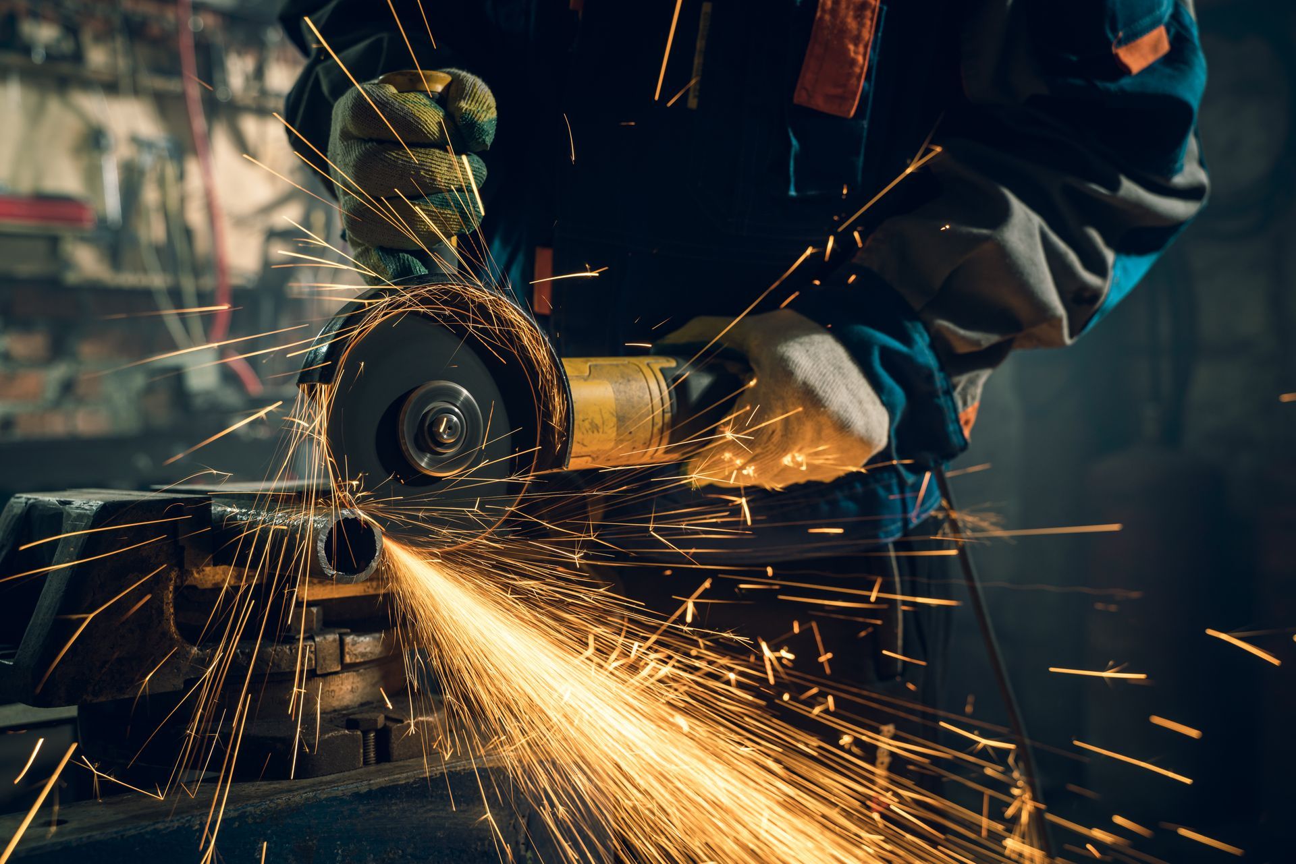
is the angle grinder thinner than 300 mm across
yes
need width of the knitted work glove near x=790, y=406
Roughly 127 mm.
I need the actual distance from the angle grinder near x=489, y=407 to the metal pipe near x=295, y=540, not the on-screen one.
approx 118 mm
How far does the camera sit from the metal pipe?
443 mm or so.
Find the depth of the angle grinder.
Maybe 505 mm.
